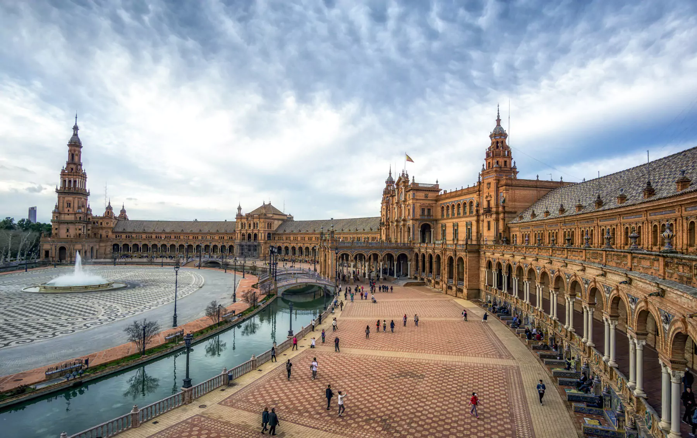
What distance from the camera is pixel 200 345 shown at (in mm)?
32469

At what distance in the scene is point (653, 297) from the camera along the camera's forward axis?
1230 cm

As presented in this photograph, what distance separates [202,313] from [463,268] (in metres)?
34.5

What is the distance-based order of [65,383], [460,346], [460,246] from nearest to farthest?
[65,383] → [460,346] → [460,246]

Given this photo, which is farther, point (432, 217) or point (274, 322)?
point (432, 217)

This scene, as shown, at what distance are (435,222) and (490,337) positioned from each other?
39.5 metres

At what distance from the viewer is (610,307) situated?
55.6ft

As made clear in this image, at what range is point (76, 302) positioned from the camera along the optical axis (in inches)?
1822

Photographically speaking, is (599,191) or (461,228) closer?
(599,191)

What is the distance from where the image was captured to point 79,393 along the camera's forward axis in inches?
882

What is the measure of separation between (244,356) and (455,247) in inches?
1213

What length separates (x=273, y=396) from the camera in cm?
1939

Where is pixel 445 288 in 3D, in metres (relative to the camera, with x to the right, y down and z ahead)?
(13.59, 9.79, 51.69)

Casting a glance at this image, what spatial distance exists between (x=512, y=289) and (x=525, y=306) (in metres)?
12.5

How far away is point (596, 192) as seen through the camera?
1366 inches

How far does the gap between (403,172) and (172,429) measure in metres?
61.8

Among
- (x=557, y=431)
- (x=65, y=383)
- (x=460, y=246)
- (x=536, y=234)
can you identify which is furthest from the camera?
(x=460, y=246)

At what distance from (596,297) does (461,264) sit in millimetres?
26886

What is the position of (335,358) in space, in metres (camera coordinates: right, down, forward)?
(-0.89, 9.55, 25.17)

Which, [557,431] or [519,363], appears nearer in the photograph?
[557,431]

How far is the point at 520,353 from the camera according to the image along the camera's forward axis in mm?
25906

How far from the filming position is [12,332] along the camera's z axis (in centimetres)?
3181

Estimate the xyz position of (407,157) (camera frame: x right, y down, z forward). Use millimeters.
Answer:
(10091, -10485, 62625)
